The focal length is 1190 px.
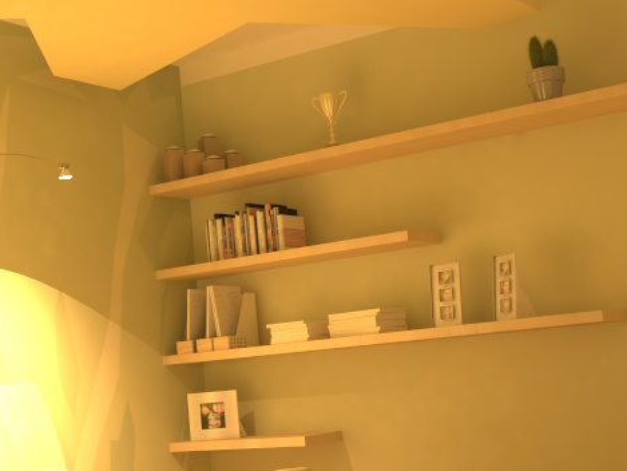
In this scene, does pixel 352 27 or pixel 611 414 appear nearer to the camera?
pixel 611 414

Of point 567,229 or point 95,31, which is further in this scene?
point 567,229

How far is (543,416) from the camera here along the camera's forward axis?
4.76m

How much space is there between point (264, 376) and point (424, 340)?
2.92 feet

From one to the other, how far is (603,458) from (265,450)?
5.24ft

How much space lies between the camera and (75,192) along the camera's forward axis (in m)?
5.12

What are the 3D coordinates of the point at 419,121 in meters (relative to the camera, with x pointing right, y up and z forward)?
(0.45, 0.49, 5.13)

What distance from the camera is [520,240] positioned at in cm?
485

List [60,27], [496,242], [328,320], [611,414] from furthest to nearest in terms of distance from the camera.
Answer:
1. [328,320]
2. [496,242]
3. [611,414]
4. [60,27]

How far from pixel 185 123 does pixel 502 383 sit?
2.06 metres

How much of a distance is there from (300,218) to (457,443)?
1205 mm

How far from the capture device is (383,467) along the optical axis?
16.8 feet

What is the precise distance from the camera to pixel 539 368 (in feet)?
15.7

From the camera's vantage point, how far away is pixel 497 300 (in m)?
4.70

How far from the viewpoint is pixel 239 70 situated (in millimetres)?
5669

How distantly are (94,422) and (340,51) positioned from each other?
6.46 feet

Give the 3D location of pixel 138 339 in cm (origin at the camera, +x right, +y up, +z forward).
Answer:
(-79, -47, 533)

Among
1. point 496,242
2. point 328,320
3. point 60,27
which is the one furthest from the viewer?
point 328,320

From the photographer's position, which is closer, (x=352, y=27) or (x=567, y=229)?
(x=567, y=229)

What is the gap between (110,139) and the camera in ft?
17.6

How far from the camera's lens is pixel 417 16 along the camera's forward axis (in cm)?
459

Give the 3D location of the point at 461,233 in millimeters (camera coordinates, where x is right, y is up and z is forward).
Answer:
(617, 7, 4993)

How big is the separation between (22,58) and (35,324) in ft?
3.69
